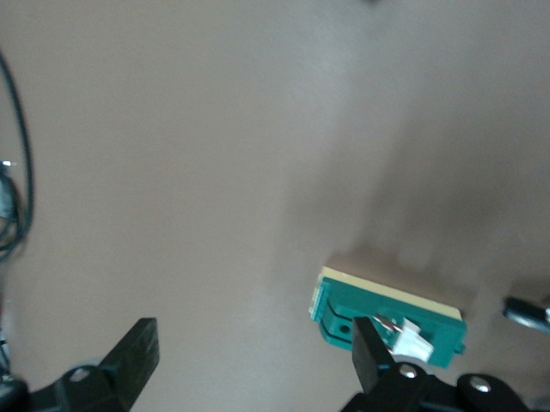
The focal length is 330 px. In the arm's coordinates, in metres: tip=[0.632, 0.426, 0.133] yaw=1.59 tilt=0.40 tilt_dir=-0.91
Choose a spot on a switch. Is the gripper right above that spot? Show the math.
Switch: pixel (388, 321)
Going straight down, the gripper lands at: (314, 223)
Gap right in the picture: about 0.067 m
Gap up in the picture: about -0.061 m
Picture right, in the arm's axes = (cos(yaw), sin(yaw)) = (cos(1.59), sin(1.59)) = (-0.019, 1.000)
Picture up, in the arm's axes = (-sin(yaw), cos(yaw)) = (-1.000, -0.019)
Move = gap right * picture right + gap up * picture up = 0.067 * (-0.019, 1.000) + (-0.061) * (-1.000, -0.019) = (0.060, 0.068) m
New position = tip + move = (0.632, 0.426) + (0.060, 0.068) = (0.692, 0.494) m
Length of the move = sqrt(0.060^2 + 0.068^2) = 0.091 m
Lined up (within 0.02 m)? 0.091 >= 0.02, so no
